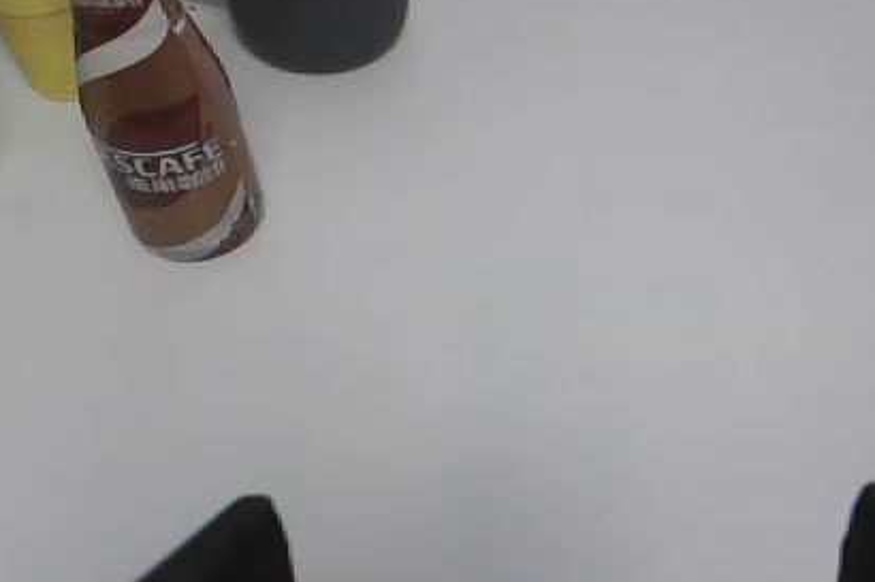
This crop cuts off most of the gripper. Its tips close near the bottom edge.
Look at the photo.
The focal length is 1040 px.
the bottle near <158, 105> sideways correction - left 0.144 m
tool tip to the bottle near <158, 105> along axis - 0.288 m
